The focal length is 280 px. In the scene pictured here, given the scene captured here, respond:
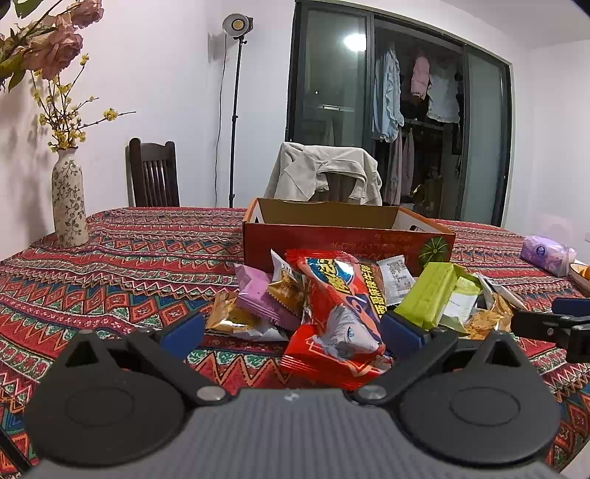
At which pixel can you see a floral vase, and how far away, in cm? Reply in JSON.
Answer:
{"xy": [68, 199], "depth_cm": 38.6}

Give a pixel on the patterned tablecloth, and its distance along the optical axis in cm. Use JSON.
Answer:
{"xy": [122, 265], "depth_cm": 36.0}

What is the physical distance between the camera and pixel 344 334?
0.599 feet

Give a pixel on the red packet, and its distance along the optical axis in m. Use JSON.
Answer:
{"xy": [339, 306], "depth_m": 0.198}

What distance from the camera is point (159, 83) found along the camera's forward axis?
0.94m

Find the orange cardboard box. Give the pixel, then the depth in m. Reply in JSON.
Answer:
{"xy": [332, 240], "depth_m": 0.373}

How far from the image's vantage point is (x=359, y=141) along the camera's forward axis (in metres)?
2.13

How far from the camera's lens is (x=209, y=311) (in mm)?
278

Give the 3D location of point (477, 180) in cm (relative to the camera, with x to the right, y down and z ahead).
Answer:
(184.8, -64.9, 225.4)

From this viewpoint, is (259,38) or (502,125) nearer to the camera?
(259,38)

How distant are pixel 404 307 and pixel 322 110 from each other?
2.15 metres

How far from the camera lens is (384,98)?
2397 mm

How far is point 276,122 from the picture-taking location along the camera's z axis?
1.91 meters

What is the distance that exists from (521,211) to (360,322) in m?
3.06

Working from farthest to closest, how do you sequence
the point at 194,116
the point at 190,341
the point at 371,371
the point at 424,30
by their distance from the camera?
1. the point at 424,30
2. the point at 194,116
3. the point at 371,371
4. the point at 190,341

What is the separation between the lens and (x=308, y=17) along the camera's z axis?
1713 millimetres

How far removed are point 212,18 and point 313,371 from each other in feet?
7.24

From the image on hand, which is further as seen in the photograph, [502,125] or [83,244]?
[502,125]

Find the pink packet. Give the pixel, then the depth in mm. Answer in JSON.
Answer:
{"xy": [257, 290], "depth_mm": 236}

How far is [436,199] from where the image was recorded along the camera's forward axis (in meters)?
3.77

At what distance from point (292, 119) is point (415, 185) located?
8.223 ft

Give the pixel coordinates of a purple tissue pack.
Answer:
(545, 254)

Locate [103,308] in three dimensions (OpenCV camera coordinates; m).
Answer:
(-0.207, 0.069, 0.244)
